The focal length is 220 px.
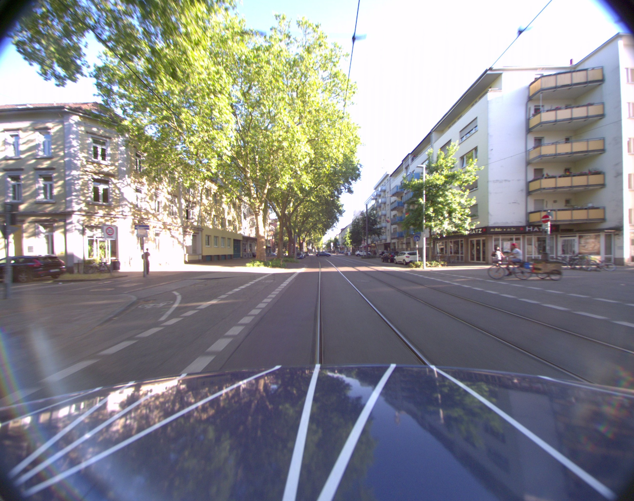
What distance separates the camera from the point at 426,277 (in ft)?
42.8

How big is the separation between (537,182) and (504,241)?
7373 millimetres

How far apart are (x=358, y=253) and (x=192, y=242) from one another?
38.8 m

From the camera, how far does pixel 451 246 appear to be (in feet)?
85.0

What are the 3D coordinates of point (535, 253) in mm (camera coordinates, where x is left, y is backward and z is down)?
(-21194, -21720, 68)

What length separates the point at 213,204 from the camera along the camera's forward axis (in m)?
35.0

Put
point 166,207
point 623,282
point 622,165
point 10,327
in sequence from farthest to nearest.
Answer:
1. point 166,207
2. point 622,165
3. point 623,282
4. point 10,327

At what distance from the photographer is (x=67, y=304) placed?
7.82 meters

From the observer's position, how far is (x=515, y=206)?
1970cm

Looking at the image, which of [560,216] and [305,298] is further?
[560,216]

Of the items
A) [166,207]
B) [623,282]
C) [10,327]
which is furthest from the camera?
[166,207]

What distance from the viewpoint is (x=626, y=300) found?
21.7 ft

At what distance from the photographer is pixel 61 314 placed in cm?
648

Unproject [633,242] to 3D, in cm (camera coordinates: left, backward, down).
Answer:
(-2508, -1773, -87)

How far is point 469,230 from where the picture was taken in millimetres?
21707

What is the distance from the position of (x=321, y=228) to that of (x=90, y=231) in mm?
61402

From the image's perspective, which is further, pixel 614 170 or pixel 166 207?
pixel 166 207

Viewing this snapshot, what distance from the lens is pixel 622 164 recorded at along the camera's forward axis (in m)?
16.5

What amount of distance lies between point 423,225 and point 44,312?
70.7ft

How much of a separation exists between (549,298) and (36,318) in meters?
15.1

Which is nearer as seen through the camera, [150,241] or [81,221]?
[81,221]

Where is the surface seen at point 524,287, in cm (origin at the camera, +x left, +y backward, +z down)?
(-839, -904, 140)

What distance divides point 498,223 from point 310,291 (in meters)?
20.0
